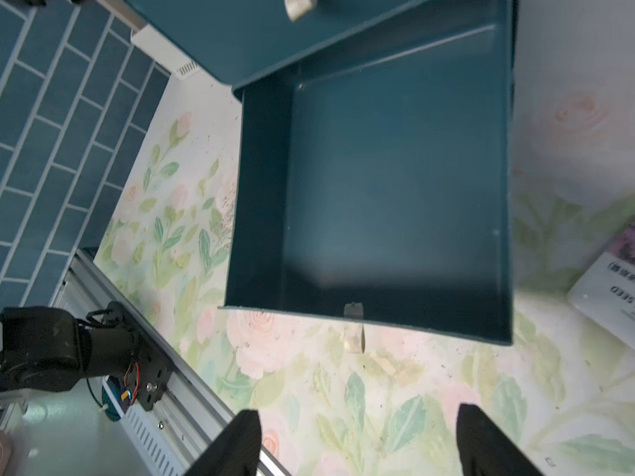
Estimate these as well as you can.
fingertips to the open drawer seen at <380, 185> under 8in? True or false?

True.

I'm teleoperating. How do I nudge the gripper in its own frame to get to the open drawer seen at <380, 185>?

0.8in to the right, 1.2in up and 6.1in forward.

